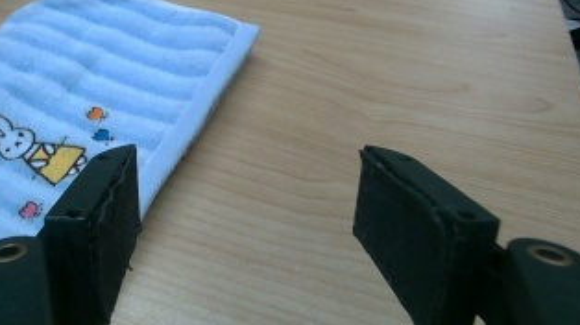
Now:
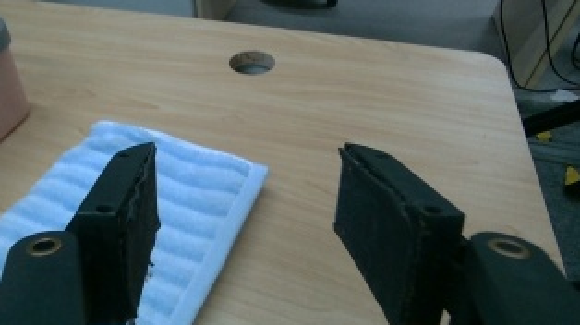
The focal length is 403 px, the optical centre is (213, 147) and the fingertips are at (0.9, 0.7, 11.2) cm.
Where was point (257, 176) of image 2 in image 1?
[246, 35]
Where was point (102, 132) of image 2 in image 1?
out of view
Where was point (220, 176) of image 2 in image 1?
[202, 34]
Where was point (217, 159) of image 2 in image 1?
[197, 17]
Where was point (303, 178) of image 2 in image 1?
[301, 47]
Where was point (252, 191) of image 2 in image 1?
[239, 49]
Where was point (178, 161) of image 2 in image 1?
[151, 22]
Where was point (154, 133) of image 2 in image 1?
out of view
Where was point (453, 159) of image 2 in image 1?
[476, 31]
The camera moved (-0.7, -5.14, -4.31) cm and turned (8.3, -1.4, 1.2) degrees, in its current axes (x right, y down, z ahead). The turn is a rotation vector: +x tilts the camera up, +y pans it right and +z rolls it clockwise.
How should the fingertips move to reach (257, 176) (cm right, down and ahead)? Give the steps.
In image 1: (246, 35)
Lens distortion: small
With the camera's turn undone = (246, 35) rotated by (-8.3, 1.4, -1.2) degrees = (253, 95)
Shift in y = 95 - 176 = -81 px
Pixels from centre = 95 - 147 = -52 px
Depth = (focal length * move down - pixels from centre * move ahead) / shift = (403 * (-5.14) - (-52) * (-4.31)) / (-81) = (-2071.42 - 224.12) / (-81) = -2295.54 / (-81) = 28.3 cm
Right of the camera = (x - centre x) * depth / focal length = (257 - 213) * 28.3 / 403 = 3.1 cm
Down from the camera = (y - centre y) * depth / focal length = (176 - 147) * 28.3 / 403 = 2.0 cm
Offset = (right, down, depth) - fingertips = (3.1, 2.0, 28.3) - (0.9, 0.7, 11.2) = (2.2, 1.3, 17.1) cm
Would the fingertips close on that exact spot? no
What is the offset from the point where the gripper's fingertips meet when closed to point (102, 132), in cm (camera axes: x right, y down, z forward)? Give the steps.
In image 1: out of view, so can't triangulate
Estimated depth ~ 32.5 cm
Right of the camera = (x - centre x) * depth / focal length = (102 - 213) * 32.5 / 403 = -9.0 cm
Down from the camera = (y - centre y) * depth / focal length = (132 - 147) * 32.5 / 403 = -1.2 cm
Offset = (right, down, depth) - fingertips = (-9.0, -1.2, 32.5) - (0.9, 0.7, 11.2) = (-9.9, -1.9, 21.3) cm
Would the fingertips close on that exact spot? no
